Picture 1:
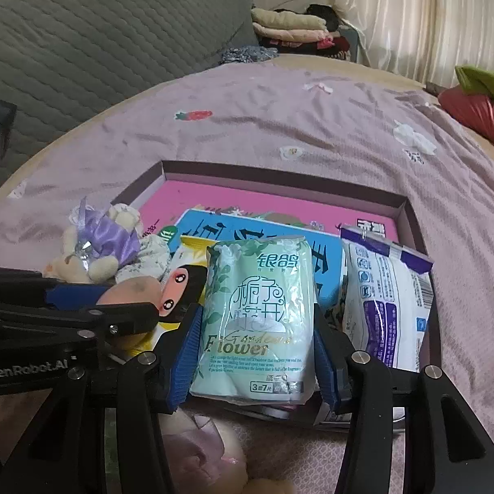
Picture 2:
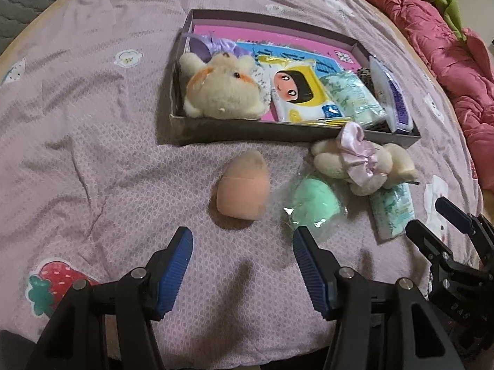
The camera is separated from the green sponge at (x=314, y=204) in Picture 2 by 154 millimeters.
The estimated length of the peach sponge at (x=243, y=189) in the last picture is 54 millimeters.
